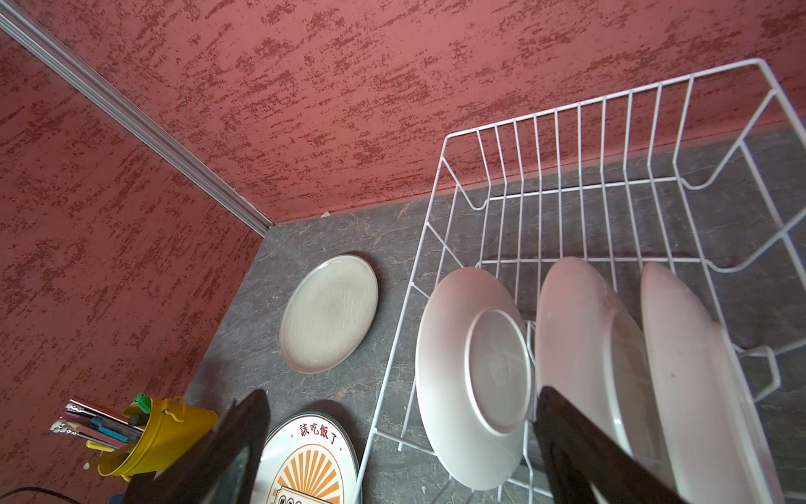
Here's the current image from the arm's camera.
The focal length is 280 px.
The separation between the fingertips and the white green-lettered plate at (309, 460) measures 38 centimetres.
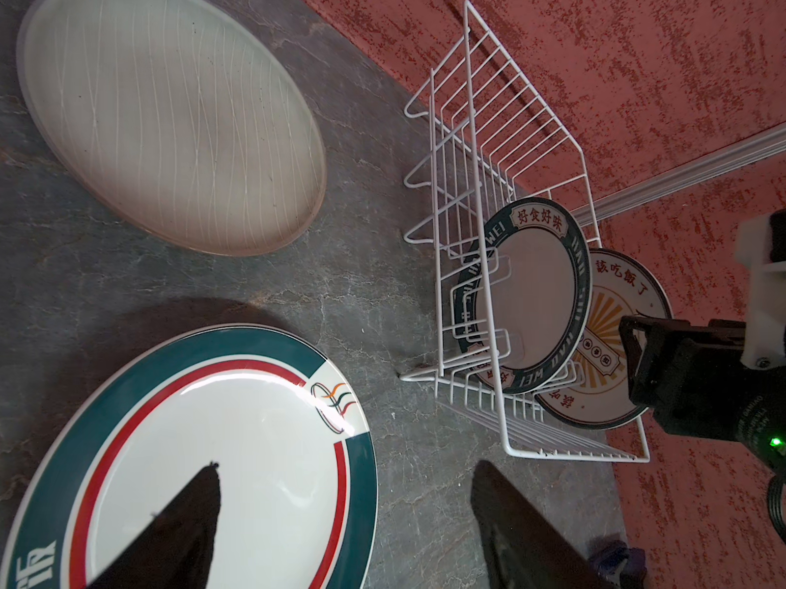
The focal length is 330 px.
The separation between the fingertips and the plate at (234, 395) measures 15 centimetres.
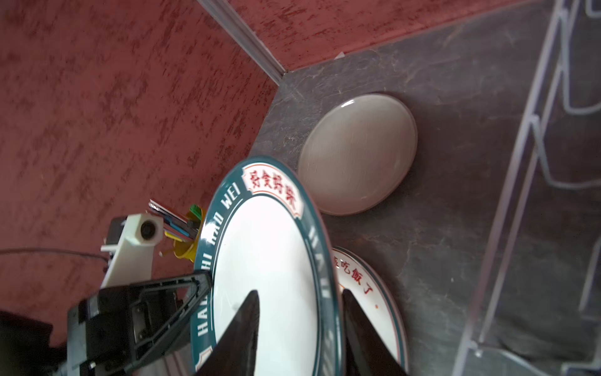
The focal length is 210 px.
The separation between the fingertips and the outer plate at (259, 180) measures 8 centimetres.
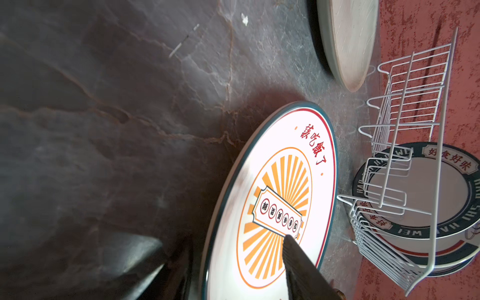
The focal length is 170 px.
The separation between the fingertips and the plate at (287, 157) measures 9 centimetres.
